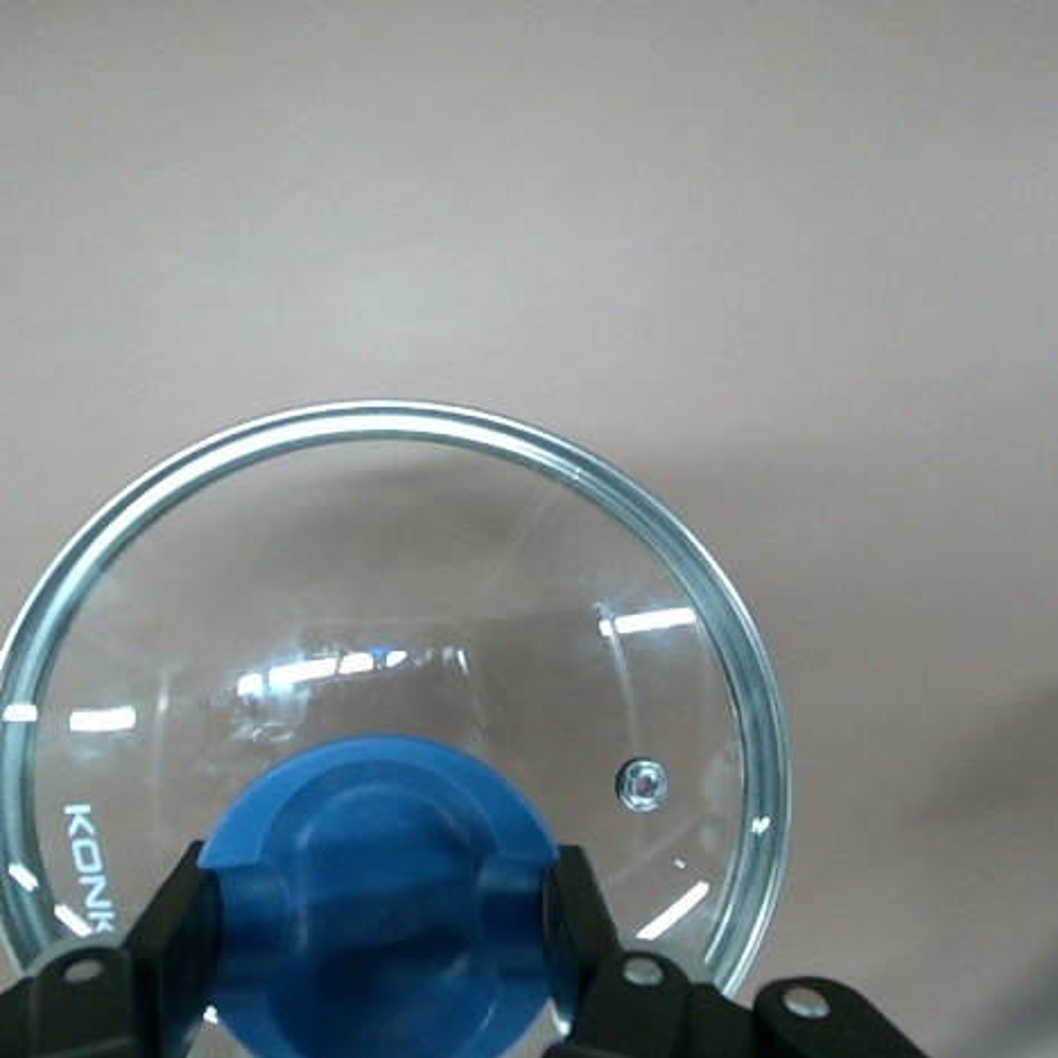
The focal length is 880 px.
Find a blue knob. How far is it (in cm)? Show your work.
Pixel: (378, 914)
Edges: (222, 911), (539, 911)
Size in pixels = 539 - 222 = 317 px
True size ≈ 5.0 cm
Distance from the camera = focal length × true size / size in pixels = 880 × 5.0 / 317 = 13.9 cm
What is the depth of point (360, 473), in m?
0.299
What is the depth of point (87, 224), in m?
0.317
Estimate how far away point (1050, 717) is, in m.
0.363
